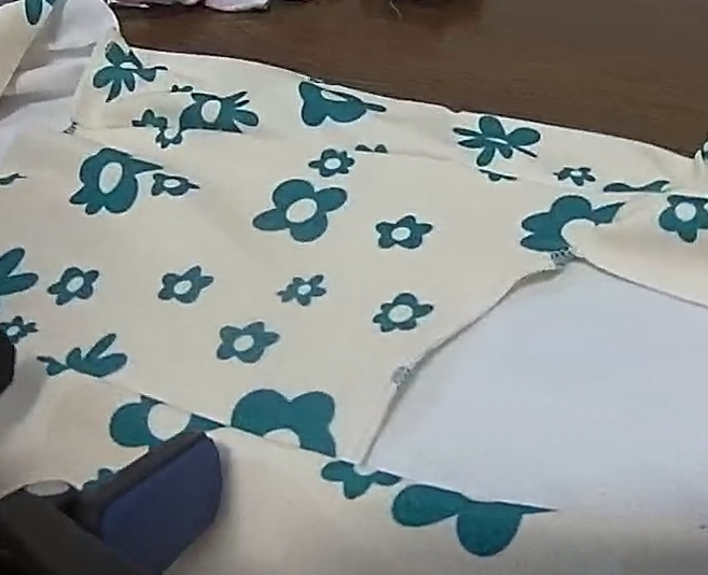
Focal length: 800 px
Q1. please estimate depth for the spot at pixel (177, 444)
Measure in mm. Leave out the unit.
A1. 132

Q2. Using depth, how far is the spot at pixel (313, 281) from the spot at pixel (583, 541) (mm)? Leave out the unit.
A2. 106

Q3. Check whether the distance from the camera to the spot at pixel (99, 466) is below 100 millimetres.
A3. No.

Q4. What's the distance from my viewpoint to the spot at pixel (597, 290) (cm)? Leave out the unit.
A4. 20.4

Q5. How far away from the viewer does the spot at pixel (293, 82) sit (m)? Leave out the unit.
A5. 0.275

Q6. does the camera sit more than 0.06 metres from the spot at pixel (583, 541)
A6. Yes.

